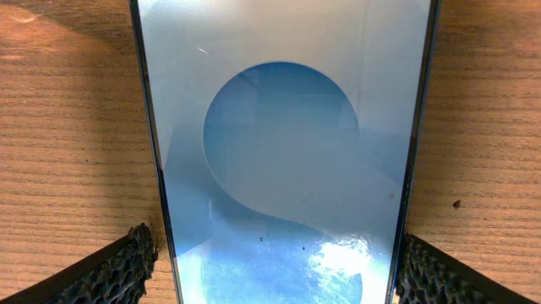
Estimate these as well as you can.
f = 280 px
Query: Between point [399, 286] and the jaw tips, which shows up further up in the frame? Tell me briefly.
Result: The jaw tips are further up in the frame.
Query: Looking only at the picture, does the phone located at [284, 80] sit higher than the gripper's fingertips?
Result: Yes.
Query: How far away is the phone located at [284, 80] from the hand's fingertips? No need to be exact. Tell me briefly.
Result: The gap from the gripper tips to the phone located at [284, 80] is around 6 cm.
